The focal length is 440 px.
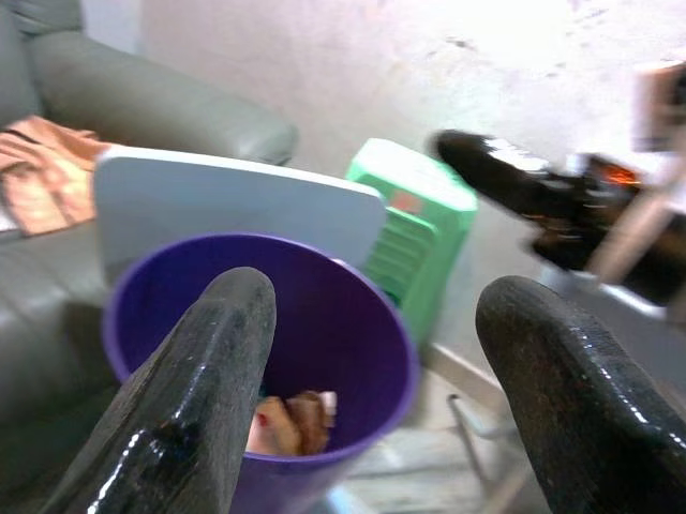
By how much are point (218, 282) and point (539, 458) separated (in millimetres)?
70

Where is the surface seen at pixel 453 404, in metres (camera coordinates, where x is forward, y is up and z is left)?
(1.136, -0.383, -0.268)

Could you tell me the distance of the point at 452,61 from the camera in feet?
3.209

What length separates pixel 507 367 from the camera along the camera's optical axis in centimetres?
8.9

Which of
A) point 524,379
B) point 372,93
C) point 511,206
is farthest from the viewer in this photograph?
point 372,93

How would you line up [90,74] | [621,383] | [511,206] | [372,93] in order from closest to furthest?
[621,383], [511,206], [90,74], [372,93]

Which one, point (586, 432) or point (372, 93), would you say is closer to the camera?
point (586, 432)

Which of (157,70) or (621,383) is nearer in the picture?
(621,383)

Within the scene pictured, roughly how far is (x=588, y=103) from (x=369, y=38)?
20.35 inches

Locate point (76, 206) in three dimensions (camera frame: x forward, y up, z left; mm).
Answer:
(682, 83, 438)

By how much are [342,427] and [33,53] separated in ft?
3.093

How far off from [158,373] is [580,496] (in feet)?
0.210

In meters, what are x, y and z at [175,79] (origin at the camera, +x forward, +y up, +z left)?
(0.886, 0.369, 0.364)

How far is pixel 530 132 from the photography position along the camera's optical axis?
0.956m

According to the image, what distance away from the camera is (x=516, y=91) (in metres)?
0.943

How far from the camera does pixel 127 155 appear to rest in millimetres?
455

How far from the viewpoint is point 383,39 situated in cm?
102.9

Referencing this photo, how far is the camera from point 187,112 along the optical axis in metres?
0.826

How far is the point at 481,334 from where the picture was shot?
10.4 centimetres

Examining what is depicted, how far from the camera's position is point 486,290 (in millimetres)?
104

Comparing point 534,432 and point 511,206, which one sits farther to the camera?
point 511,206

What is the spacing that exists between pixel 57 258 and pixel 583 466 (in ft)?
2.152

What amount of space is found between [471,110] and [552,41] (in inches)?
8.10
